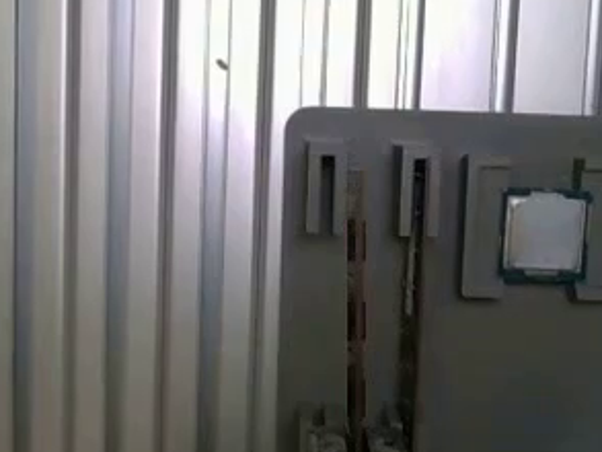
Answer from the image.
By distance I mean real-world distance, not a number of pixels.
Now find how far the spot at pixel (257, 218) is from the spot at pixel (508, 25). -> 13.1 centimeters
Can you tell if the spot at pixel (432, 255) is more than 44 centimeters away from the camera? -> No
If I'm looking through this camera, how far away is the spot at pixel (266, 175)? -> 33.8 centimeters
